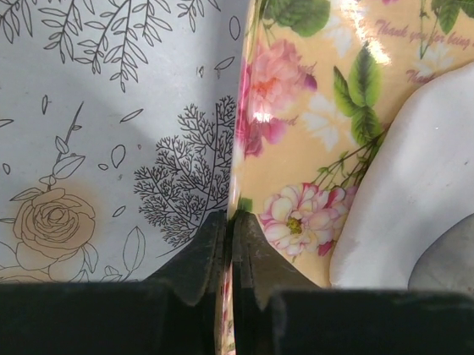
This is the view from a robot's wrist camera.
How far away along the pointing direction is the smooth white dough from the gripper fingertips in cm?
Answer: 2.8 cm
To center the gripper on the smooth white dough, go left or right?
a) right b) left
Answer: a
